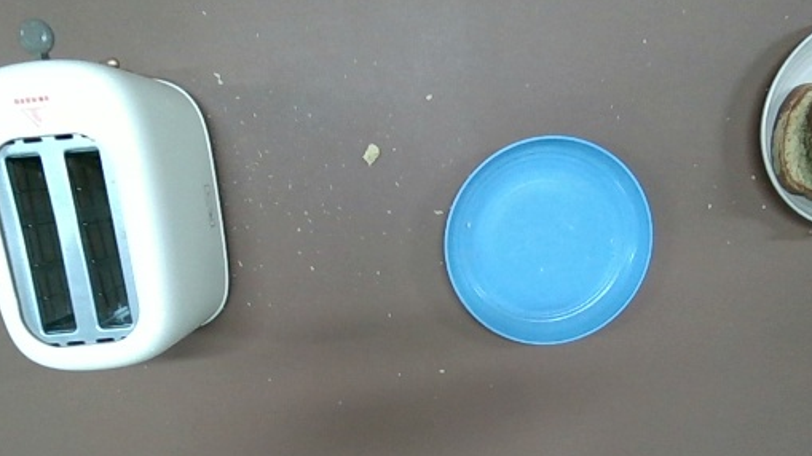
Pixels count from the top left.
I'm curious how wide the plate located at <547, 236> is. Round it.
Approximately 20 centimetres
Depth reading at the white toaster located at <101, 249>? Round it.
Approximately 47 centimetres
